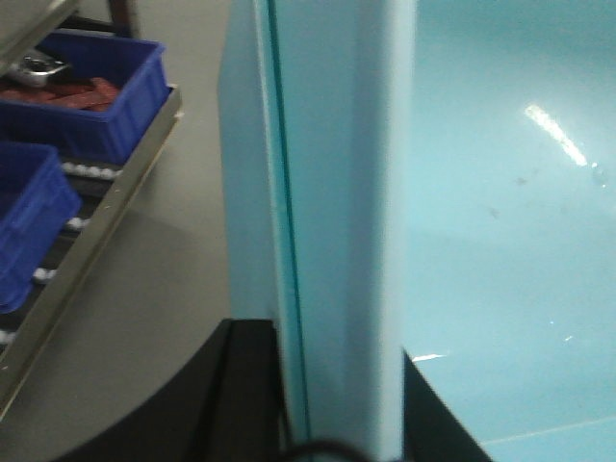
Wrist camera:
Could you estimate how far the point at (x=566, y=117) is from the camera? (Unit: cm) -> 21.3 cm from the camera.
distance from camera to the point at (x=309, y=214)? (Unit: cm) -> Maybe 9.2 cm.
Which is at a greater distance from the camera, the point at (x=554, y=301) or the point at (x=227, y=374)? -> The point at (x=554, y=301) lies farther out.
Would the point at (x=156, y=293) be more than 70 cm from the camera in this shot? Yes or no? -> yes
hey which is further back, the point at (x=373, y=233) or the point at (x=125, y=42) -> The point at (x=125, y=42) sits farther back.
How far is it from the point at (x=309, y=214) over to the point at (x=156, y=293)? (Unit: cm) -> Straight line: 117.2 cm.
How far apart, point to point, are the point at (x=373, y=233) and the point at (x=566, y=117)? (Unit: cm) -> Estimated: 18.7 cm.
